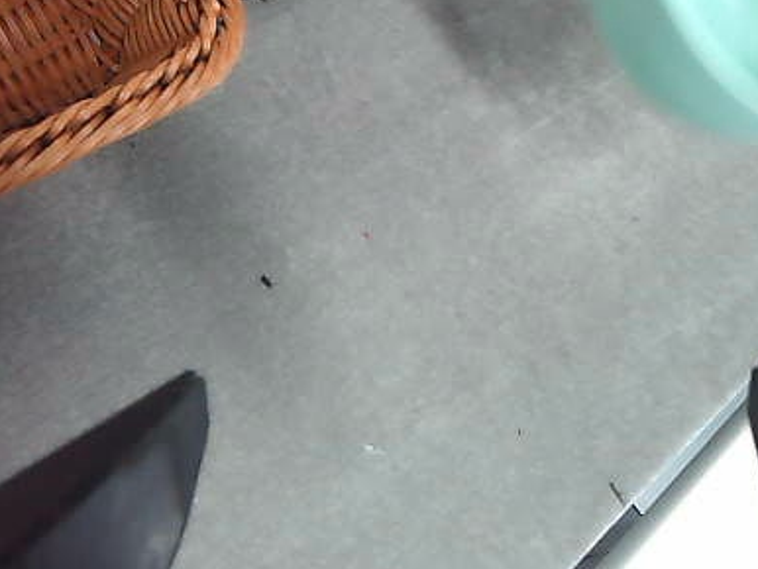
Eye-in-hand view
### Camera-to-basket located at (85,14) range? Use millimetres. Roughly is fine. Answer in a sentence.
Along the camera's viewing axis, the basket is 333 millimeters out.

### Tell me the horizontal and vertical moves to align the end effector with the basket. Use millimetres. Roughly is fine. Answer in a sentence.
Relative to where the gripper currently aims, the basket lies 148 millimeters to the left and 11 millimeters up.

